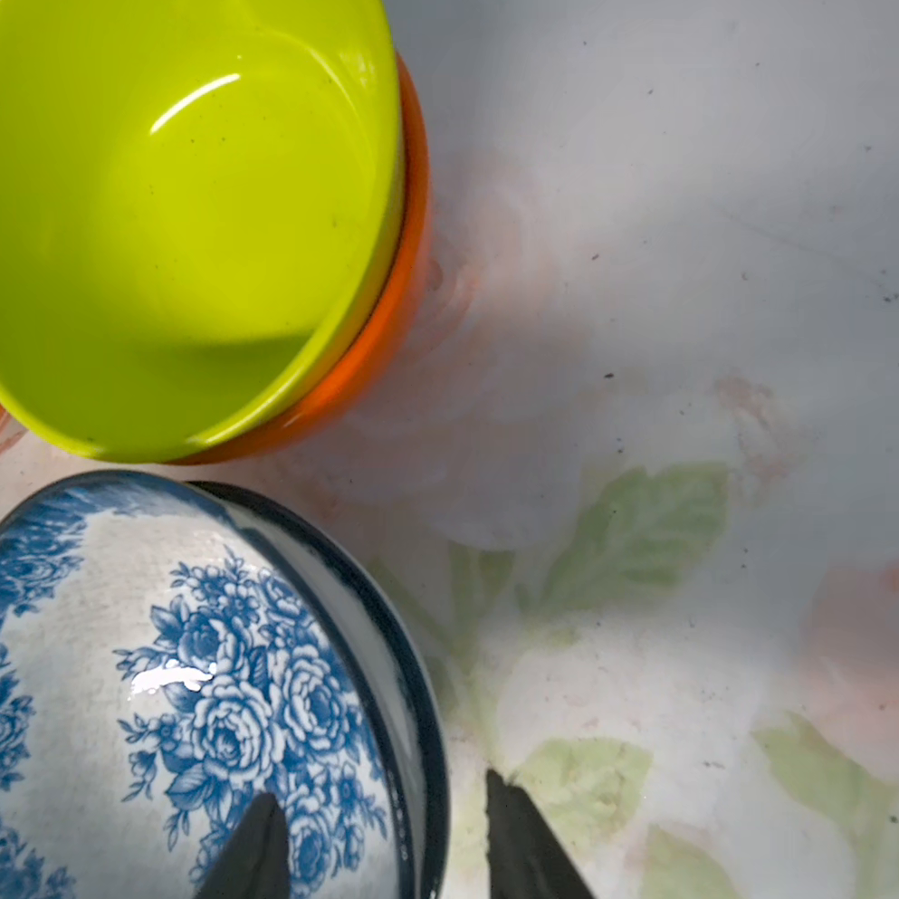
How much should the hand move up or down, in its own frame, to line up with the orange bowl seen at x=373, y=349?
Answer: Up 5.0 cm.
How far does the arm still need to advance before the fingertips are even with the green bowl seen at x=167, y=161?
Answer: 11.4 cm.
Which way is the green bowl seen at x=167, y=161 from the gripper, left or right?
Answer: Left.
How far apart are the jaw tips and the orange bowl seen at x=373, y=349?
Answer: 8.1 cm.
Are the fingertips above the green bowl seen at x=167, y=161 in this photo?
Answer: No.
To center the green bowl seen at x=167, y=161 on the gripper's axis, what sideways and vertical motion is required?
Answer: Left 5.5 cm and up 8.3 cm.
